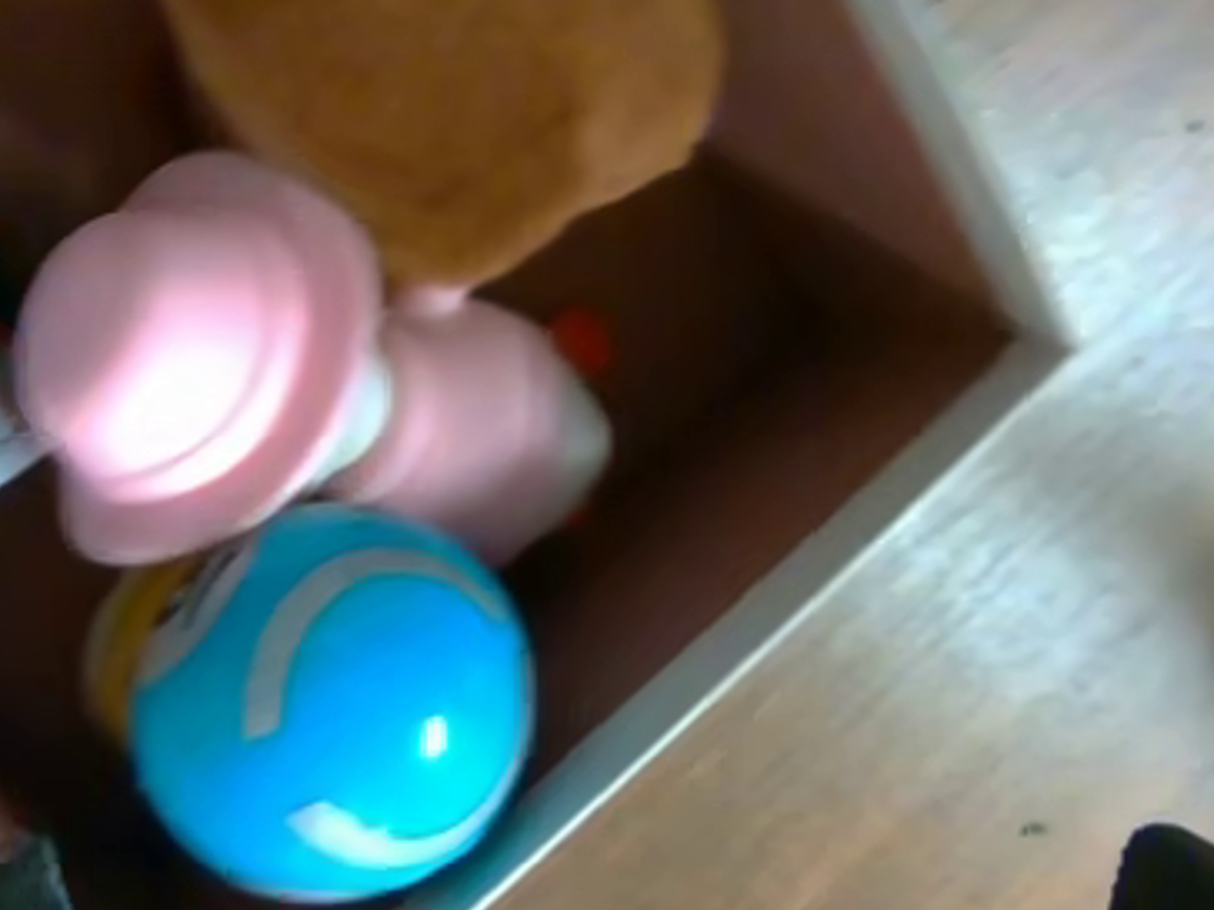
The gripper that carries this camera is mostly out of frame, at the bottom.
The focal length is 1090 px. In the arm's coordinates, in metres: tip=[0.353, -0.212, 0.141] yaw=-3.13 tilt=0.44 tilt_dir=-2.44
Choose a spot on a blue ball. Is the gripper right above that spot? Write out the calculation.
Blue ball: at (338, 675)
Spot straight below the gripper: (450, 674)
Offset right in the image ~ -0.015 m
Offset up in the image ~ 0.001 m
Image right, in the arm's axes = (cos(yaw), sin(yaw)) = (cos(-3.13), sin(-3.13)) = (-1.000, -0.012)
Image up, in the arm's axes = (-sin(yaw), cos(yaw)) = (0.012, -1.000)
Move = offset right * image right + offset up * image up = -0.015 * (-1.000, -0.012) + 0.001 * (0.012, -1.000) = (0.015, -0.001) m
Target = tip + move = (0.353, -0.212) + (0.015, -0.001) = (0.368, -0.213) m
Length of the move = sqrt(0.015**2 + (-0.001)**2) = 0.015 m
Lined up (within 0.02 m)? 0.015 < 0.02, so yes
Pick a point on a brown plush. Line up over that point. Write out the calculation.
Brown plush: at (455, 51)
Spot straight below the gripper: (450, 674)
Offset right in the image ~ 0.005 m
Offset up in the image ~ 0.086 m
Image right, in the arm's axes = (cos(yaw), sin(yaw)) = (cos(-3.13), sin(-3.13)) = (-1.000, -0.012)
Image up, in the arm's axes = (-sin(yaw), cos(yaw)) = (0.012, -1.000)
Move = offset right * image right + offset up * image up = 0.005 * (-1.000, -0.012) + 0.086 * (0.012, -1.000) = (-0.004, -0.086) m
Target = tip + move = (0.353, -0.212) + (-0.004, -0.086) = (0.349, -0.298) m
Length of the move = sqrt((-0.004)**2 + (-0.086)**2) = 0.086 m
Already lined up (within 0.02 m)? 0.086 >= 0.02, so no
